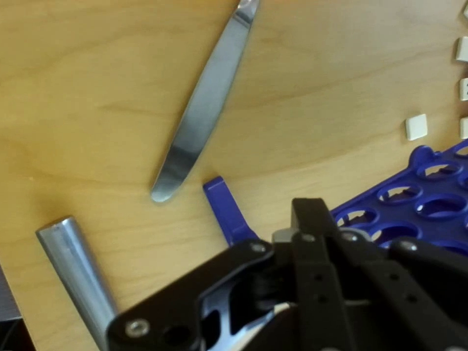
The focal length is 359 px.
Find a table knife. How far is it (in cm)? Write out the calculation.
Location: (208, 97)
Opposite edges: (192, 94), (222, 107)
Apparent size = √((222 − 192)² + (107 − 94)²) = 33 px
Physical size ≈ 2.2 cm
Distance from the camera = focal length × physical size ÷ apparent size = 359 × 2.2 ÷ 33 = 23.9 cm
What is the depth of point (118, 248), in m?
0.244
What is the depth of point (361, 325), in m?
0.089
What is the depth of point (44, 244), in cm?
21.0
